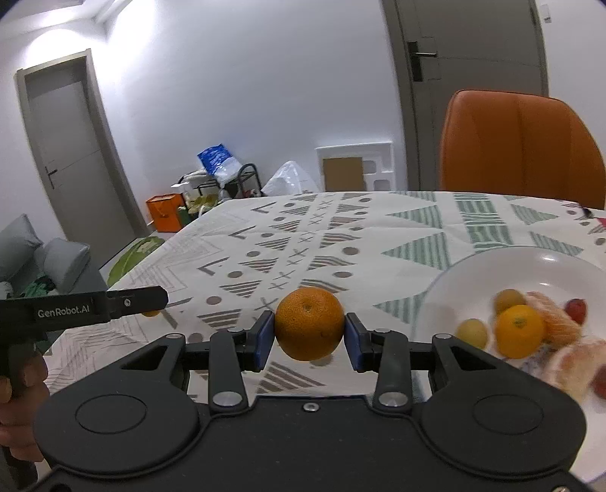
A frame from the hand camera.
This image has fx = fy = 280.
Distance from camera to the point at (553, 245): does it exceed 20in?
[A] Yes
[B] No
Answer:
B
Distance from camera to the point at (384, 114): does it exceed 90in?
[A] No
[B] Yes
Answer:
A
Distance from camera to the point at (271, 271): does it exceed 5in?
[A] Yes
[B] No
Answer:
A
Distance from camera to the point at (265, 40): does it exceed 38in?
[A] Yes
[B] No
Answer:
A
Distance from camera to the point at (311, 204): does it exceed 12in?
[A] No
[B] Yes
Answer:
B
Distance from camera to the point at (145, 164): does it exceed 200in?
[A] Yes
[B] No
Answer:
B
